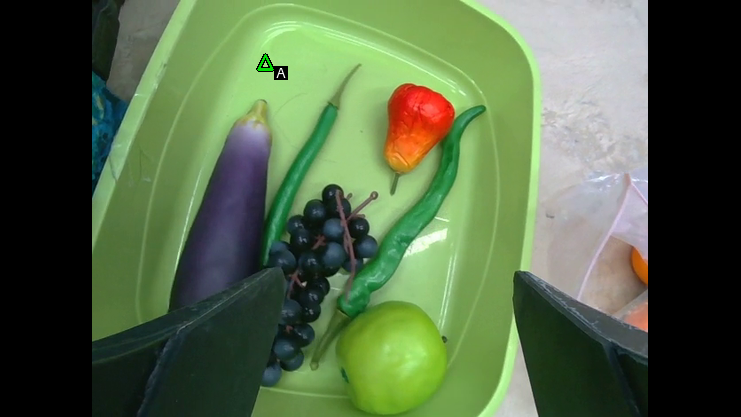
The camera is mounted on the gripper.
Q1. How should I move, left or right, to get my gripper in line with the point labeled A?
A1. Left

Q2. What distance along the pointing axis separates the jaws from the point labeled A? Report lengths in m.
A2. 0.242 m

